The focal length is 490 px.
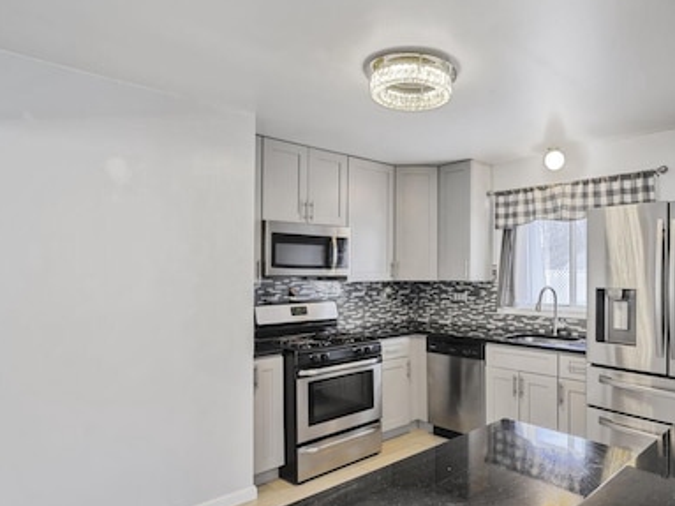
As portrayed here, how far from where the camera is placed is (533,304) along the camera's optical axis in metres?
3.97

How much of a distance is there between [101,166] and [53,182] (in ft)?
0.70

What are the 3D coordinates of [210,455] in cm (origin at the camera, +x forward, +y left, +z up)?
(293, 69, -116)

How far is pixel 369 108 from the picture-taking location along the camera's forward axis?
2885 millimetres

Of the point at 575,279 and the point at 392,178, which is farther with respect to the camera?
the point at 392,178

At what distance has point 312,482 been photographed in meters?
3.29

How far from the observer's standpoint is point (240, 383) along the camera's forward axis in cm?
307

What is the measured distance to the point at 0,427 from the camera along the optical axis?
7.80ft

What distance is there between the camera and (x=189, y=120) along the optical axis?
2.93 meters

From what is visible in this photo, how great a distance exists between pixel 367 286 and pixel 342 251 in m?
0.71

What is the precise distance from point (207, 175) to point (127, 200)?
1.48 ft

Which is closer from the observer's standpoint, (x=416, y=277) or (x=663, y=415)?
(x=663, y=415)

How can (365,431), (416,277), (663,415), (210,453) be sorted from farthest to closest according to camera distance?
(416,277), (365,431), (210,453), (663,415)

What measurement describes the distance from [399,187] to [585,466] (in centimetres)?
344

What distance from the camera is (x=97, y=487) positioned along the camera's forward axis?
8.47 feet

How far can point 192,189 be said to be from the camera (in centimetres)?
294

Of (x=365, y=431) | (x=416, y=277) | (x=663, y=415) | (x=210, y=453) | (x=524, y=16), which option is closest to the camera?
(x=524, y=16)

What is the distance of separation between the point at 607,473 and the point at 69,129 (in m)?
2.65

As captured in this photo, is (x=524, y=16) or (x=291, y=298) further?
(x=291, y=298)

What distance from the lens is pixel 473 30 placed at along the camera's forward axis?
1860 mm

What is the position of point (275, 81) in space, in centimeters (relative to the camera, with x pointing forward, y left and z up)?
(258, 28, 85)

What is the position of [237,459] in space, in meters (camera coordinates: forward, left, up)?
(3.04, 0.57, -1.23)

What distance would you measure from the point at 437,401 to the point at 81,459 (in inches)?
98.9
